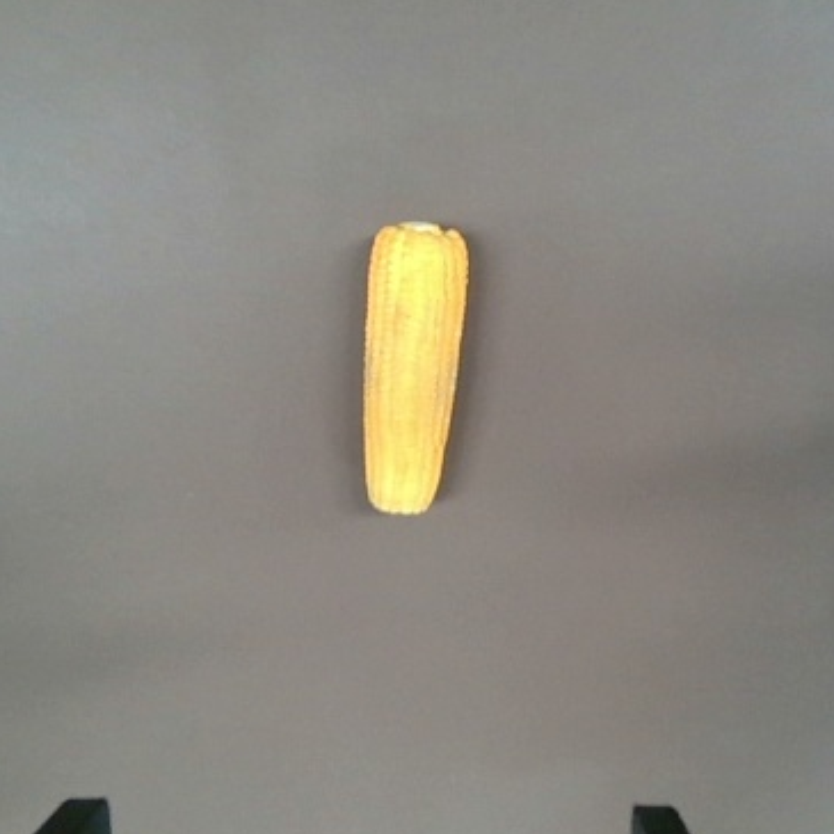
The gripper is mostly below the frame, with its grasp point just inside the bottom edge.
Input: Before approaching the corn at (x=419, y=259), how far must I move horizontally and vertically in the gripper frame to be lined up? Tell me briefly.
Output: You'd move 0.004 meters to the right and 0.149 meters up.
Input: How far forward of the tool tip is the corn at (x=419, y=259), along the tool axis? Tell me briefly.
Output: Close to 0.297 meters.
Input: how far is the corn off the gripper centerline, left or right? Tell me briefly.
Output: Roughly 0.004 meters to the right for the corn.
